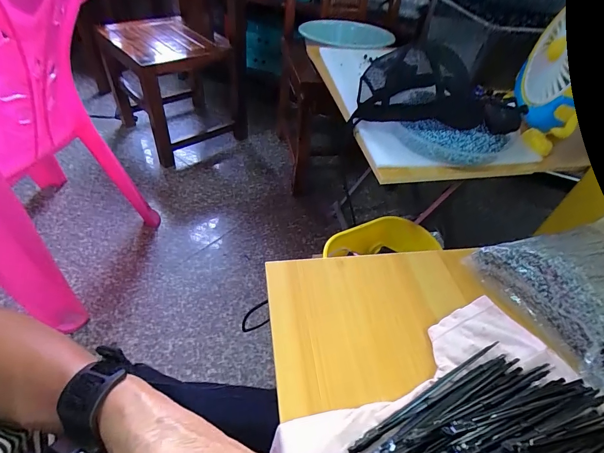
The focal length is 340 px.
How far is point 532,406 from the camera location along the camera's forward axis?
11.35 inches

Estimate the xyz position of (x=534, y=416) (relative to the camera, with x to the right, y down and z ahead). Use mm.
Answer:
(193, 158, 278)

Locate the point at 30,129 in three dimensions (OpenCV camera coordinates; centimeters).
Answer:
(-53.6, -19.1, 66.4)

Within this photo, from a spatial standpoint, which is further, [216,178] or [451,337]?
[216,178]

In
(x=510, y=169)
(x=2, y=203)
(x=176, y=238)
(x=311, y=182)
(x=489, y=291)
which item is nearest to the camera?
(x=489, y=291)

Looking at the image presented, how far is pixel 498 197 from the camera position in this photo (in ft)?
4.32

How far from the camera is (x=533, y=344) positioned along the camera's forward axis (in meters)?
0.35

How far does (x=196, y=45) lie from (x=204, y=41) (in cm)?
3.4

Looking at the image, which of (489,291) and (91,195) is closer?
(489,291)

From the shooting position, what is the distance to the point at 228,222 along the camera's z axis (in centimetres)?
115.9

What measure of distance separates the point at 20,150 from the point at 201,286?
20.66 inches

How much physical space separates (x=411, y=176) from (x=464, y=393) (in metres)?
0.35

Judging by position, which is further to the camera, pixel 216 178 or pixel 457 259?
pixel 216 178

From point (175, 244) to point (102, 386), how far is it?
2.994 ft

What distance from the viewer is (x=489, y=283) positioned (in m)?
0.40

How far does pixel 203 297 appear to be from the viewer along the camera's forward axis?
0.95 meters

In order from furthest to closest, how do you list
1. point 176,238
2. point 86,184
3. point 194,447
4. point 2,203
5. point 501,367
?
point 86,184 → point 176,238 → point 2,203 → point 501,367 → point 194,447

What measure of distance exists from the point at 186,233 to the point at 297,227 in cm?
36.9

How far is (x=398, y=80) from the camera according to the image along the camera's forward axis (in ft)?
2.10

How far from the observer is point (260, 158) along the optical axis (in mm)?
1413

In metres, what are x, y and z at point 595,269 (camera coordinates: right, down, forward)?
(0.304, 0.045, 0.348)

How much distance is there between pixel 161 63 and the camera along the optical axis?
1100mm

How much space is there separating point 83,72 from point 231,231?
46.75 inches
